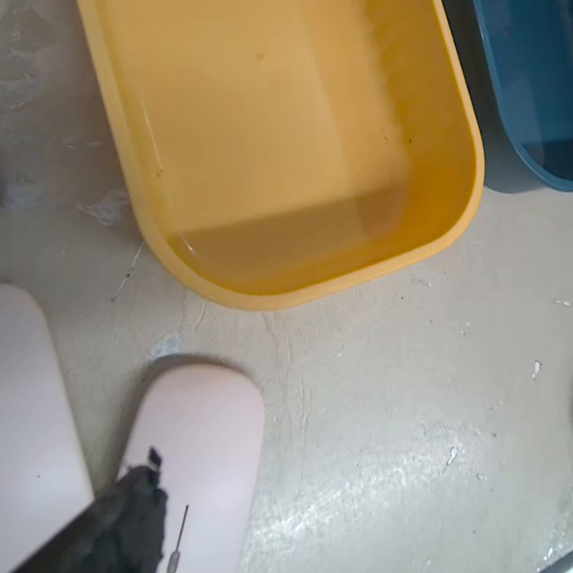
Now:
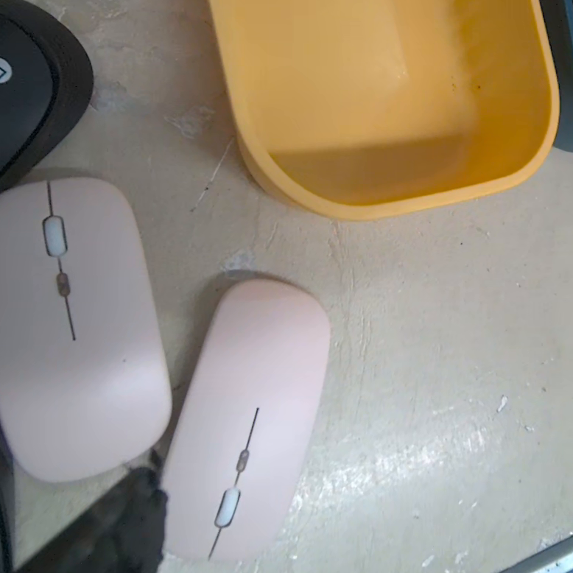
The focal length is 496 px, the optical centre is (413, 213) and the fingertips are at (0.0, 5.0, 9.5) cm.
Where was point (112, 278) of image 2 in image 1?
[20, 391]
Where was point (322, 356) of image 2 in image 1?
[257, 436]
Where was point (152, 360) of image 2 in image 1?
[70, 470]
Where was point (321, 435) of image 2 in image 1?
[263, 517]
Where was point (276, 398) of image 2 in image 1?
[208, 490]
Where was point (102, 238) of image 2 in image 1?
[8, 349]
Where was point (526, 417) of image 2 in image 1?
[478, 465]
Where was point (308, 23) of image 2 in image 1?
[229, 91]
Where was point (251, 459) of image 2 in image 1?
[182, 559]
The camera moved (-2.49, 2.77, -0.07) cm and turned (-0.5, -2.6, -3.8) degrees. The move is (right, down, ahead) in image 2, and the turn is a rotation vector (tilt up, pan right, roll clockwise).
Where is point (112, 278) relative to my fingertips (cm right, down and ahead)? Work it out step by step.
Match in image 1: (20, 391)
Lens distortion: small, but non-square pixels can throw off triangulation
Depth by eye ≈ 20.1 cm
Right of the camera = (x - centre x) * depth / focal length = (112 - 413) * 20.1 / 496 = -12.2 cm
Down from the camera = (y - centre y) * depth / focal length = (278 - 213) * 20.1 / 496 = 2.6 cm
From the fingertips = (right, down, depth) - fingertips = (-12.2, 2.6, 20.1) - (0.0, 5.0, 9.5) = (-12.2, -2.4, 10.6) cm
Between the fingers? no
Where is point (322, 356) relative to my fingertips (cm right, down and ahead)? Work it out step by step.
Match in image 1: (257, 436)
Lens distortion: small
With the camera's turn undone = (257, 436) rotated by (0.5, 2.6, 3.8) degrees = (268, 418)
Disparity in y = 418 - 356 = 62 px
Pixels from centre = 418 - 213 = 205 px
Depth = (focal length * move down - pixels from centre * move ahead) / disparity = (496 * 2.77 - 205 * (-0.07)) / 62 = (1373.92 - (-14.35)) / 62 = 1388.27 / 62 = 22.4 cm
Right of the camera ≈ -4.1 cm
Down from the camera ≈ 6.0 cm
From the fingertips = (right, down, depth) - fingertips = (-4.1, 6.0, 22.4) - (0.0, 5.0, 9.5) = (-4.1, 1.0, 12.9) cm
Between the fingers? no
